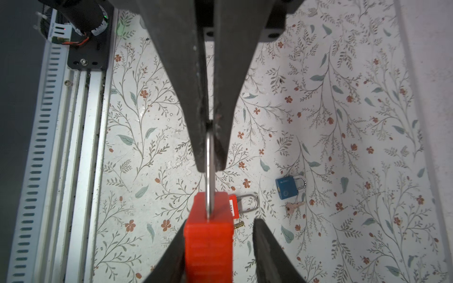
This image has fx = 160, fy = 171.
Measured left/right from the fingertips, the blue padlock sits twelve centimetres to the right.
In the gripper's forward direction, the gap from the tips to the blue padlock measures seventeen centimetres.
